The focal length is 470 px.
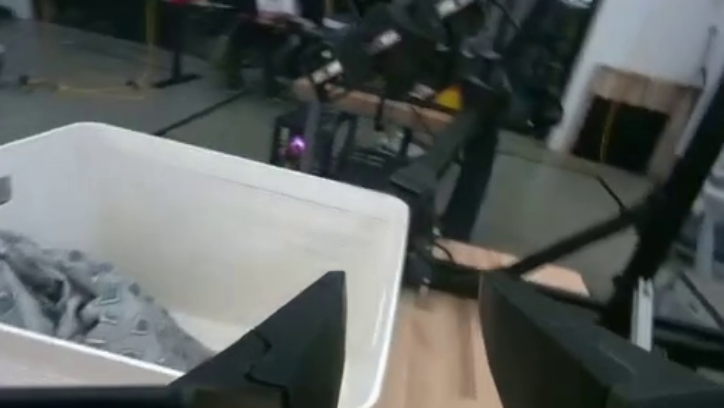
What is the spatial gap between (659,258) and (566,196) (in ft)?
11.706

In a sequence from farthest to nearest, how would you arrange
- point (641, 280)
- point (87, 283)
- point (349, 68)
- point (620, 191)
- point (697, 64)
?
point (620, 191), point (697, 64), point (641, 280), point (349, 68), point (87, 283)

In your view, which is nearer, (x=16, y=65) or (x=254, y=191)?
(x=254, y=191)

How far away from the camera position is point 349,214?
1.661 feet

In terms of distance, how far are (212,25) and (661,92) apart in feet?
13.583

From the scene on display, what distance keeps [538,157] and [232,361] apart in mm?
5208

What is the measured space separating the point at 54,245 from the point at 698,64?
4825 mm

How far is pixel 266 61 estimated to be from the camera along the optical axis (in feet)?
14.482

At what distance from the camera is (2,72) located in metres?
3.774

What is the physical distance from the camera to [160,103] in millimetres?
3954

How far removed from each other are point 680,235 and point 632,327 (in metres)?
0.154

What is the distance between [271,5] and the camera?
4213 mm

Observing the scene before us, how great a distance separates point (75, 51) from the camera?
15.205 feet

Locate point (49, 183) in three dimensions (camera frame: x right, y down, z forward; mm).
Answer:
(-317, -20, 481)

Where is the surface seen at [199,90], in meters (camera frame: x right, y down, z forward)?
(-1.548, -1.089, 4.518)

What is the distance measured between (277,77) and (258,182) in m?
4.166

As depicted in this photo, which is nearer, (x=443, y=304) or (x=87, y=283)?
(x=87, y=283)

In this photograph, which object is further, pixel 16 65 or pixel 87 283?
pixel 16 65

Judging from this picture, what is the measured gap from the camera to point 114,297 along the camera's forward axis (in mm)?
378

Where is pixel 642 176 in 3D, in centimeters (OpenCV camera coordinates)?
(279.8, -27.4, 455.0)

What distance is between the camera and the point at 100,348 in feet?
1.142

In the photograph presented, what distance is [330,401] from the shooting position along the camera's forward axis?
0.280 ft

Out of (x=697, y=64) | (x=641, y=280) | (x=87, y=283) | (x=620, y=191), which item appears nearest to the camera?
(x=87, y=283)
